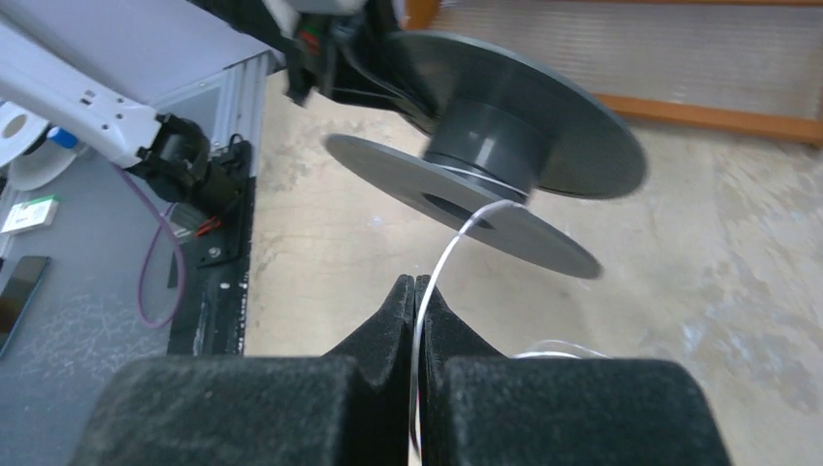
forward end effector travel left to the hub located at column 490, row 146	0.116 m
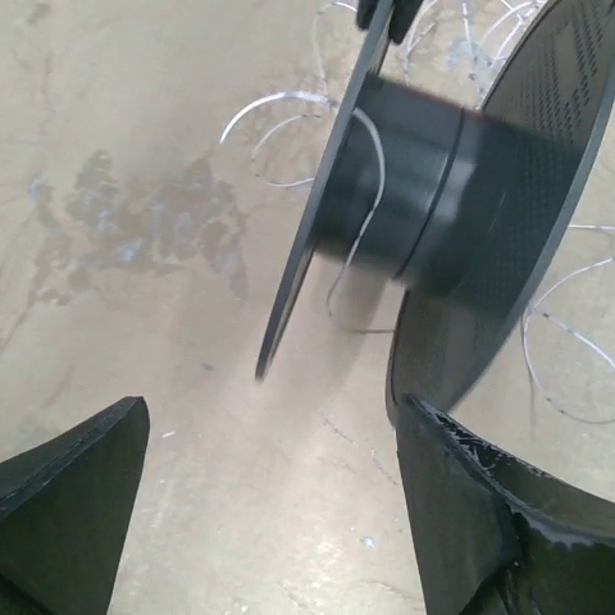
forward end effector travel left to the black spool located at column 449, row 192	0.086 m
